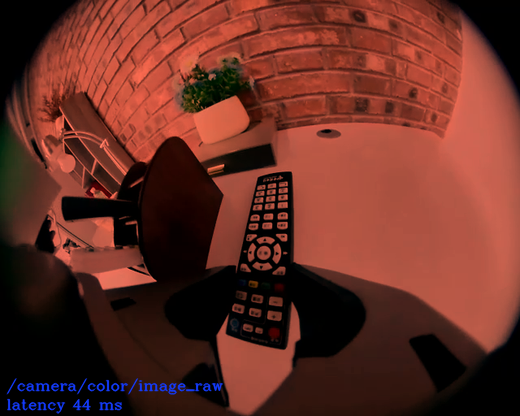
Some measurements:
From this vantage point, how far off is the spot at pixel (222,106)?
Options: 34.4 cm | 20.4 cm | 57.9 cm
20.4 cm
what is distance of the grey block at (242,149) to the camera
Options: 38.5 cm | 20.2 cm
20.2 cm
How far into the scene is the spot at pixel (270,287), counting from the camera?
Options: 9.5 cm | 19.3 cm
9.5 cm
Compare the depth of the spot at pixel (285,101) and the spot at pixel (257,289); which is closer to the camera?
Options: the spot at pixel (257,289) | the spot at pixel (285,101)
the spot at pixel (257,289)
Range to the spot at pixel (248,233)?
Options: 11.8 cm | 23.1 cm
11.8 cm
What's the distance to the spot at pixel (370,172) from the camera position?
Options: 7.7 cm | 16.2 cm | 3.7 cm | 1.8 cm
16.2 cm
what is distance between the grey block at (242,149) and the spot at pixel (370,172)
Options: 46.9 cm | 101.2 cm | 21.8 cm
21.8 cm
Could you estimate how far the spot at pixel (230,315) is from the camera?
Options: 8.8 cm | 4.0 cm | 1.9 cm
8.8 cm
